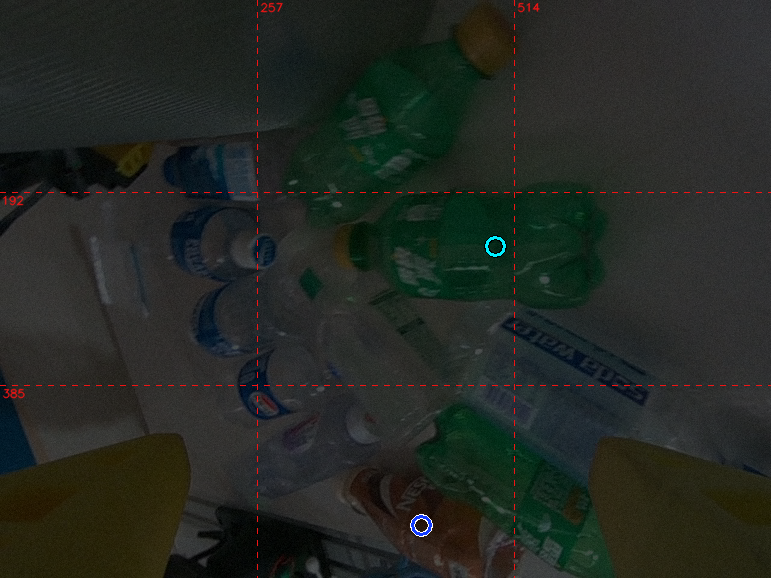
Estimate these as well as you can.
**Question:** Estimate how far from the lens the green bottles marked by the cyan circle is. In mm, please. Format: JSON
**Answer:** {"estimate_mm": 225}

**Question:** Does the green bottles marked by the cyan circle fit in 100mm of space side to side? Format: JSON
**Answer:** {"estimate": true}

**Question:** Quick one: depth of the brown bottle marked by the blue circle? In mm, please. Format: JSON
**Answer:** {"estimate_mm": 310}

